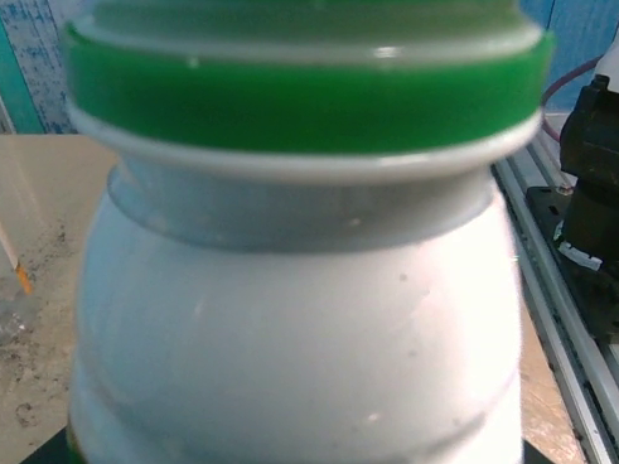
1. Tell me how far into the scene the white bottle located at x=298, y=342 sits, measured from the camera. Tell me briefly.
The white bottle located at x=298, y=342 appears at a camera distance of 0.039 m.
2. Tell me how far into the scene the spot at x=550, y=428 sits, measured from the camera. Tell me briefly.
The spot at x=550, y=428 appears at a camera distance of 0.309 m.
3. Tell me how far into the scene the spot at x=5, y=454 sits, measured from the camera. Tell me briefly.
The spot at x=5, y=454 appears at a camera distance of 0.298 m.
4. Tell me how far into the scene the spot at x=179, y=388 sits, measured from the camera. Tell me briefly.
The spot at x=179, y=388 appears at a camera distance of 0.039 m.
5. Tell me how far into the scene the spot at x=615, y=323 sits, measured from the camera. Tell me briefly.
The spot at x=615, y=323 appears at a camera distance of 0.368 m.
